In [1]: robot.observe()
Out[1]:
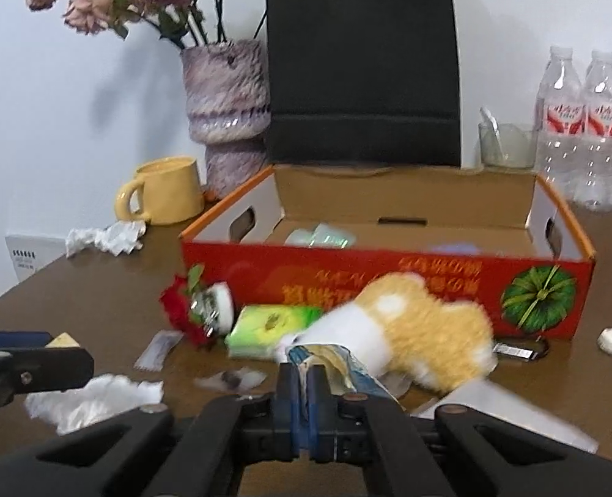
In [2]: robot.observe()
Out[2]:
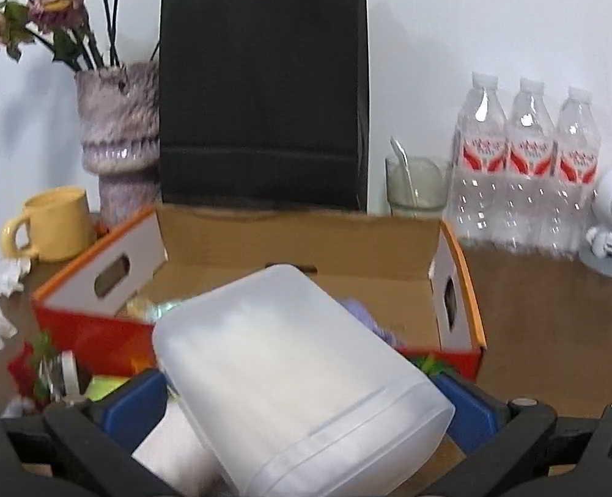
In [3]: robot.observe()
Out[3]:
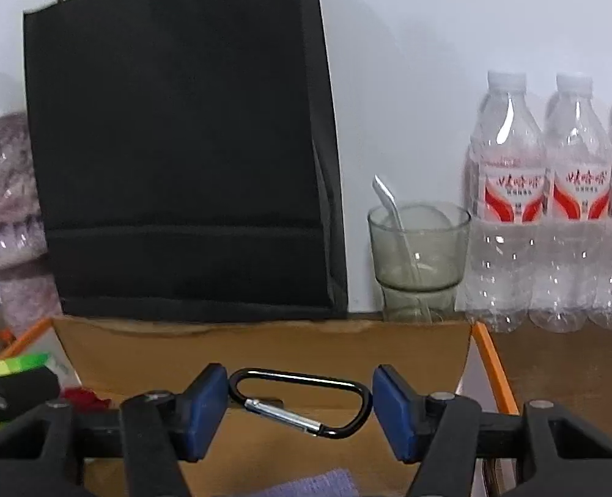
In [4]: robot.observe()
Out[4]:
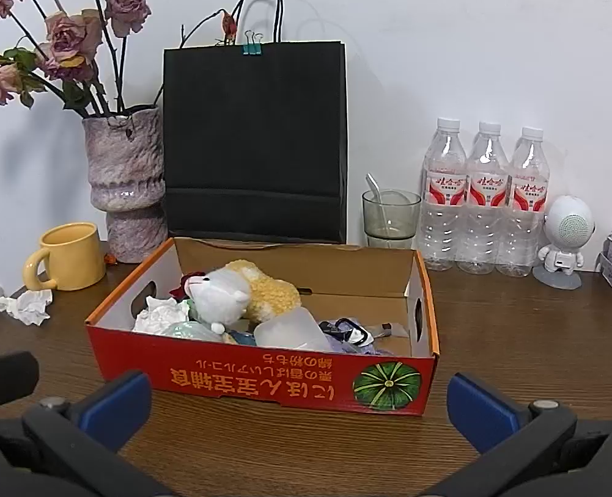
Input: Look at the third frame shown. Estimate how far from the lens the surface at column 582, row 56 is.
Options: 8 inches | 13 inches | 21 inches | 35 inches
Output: 13 inches
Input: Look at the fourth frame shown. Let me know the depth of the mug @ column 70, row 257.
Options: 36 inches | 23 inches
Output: 23 inches
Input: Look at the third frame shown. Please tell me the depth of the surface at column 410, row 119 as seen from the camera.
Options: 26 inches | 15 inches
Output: 15 inches
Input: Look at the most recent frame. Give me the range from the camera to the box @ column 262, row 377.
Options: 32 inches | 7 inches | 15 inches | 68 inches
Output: 15 inches
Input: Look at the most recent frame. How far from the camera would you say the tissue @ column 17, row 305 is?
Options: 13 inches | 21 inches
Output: 21 inches
